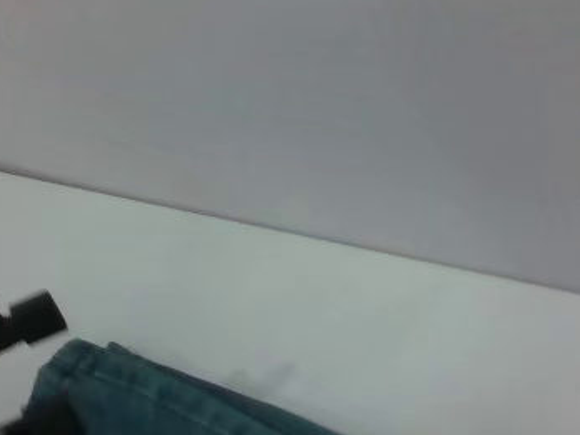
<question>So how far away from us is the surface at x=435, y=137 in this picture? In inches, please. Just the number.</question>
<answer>17.3</answer>
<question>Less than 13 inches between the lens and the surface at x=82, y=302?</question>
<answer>No.</answer>
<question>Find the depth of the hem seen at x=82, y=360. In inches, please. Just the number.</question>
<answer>22.9</answer>
